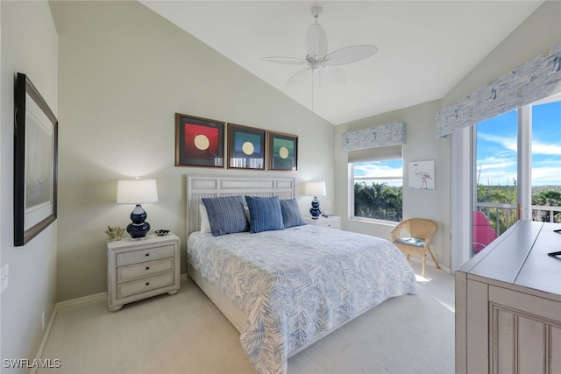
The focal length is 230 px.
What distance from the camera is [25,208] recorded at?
137 centimetres

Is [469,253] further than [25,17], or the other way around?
[469,253]

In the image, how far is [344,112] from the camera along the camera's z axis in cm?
449

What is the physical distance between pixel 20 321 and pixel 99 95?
2262 millimetres

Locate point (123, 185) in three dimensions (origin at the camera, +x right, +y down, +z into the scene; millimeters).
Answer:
(-1694, -19, 2479)

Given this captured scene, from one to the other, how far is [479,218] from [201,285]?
12.6ft

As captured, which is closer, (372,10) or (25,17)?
(25,17)

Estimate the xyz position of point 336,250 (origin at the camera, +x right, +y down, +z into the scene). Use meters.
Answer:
(0.53, 0.61, 2.18)

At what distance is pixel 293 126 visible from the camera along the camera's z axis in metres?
4.38

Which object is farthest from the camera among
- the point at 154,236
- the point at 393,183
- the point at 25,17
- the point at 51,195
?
the point at 393,183

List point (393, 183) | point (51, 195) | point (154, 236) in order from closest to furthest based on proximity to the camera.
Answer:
point (51, 195) < point (154, 236) < point (393, 183)

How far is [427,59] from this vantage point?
280 centimetres

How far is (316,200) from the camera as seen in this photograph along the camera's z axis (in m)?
4.47

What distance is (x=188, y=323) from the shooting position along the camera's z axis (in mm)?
2154

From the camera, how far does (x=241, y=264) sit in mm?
1953

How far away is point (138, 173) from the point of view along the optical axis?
112 inches

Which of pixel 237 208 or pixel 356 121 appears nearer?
pixel 237 208

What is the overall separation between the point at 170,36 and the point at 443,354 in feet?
14.6

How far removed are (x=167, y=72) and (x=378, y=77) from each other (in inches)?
114

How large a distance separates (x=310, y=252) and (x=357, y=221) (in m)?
2.85

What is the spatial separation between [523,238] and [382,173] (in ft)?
10.4

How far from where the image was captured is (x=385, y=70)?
3129 mm

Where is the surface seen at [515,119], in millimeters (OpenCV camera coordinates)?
(2881, -826, 2818)
